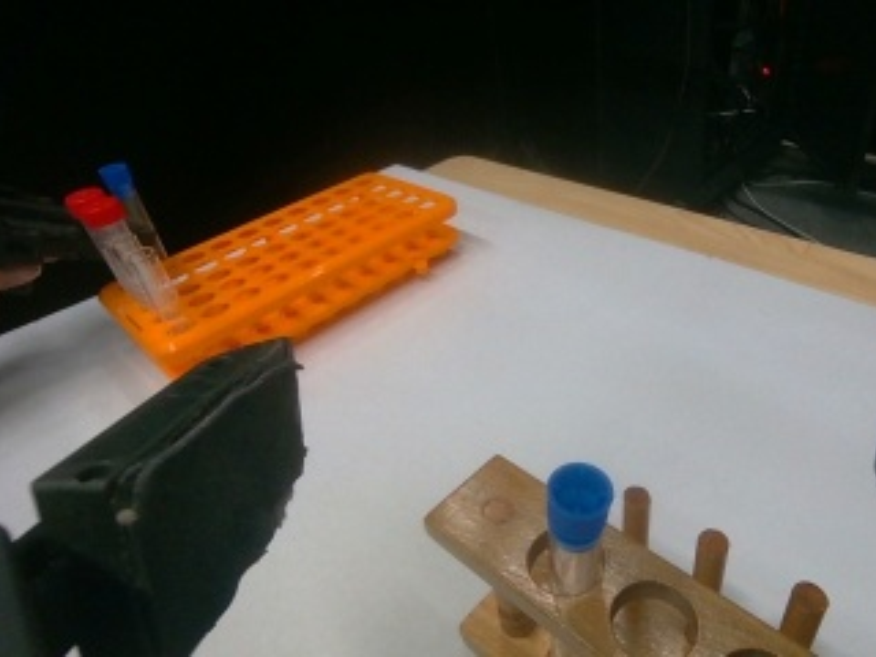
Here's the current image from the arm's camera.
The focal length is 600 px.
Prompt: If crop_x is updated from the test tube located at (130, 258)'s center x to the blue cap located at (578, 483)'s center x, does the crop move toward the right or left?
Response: right

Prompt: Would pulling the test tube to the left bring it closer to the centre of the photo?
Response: no

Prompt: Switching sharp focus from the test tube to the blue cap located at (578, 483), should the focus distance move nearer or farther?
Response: nearer

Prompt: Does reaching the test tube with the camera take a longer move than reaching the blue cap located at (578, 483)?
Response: yes

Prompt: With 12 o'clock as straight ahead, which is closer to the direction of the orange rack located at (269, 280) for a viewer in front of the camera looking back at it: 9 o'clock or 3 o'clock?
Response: 3 o'clock

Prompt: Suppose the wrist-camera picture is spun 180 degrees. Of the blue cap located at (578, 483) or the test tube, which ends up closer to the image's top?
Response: the blue cap

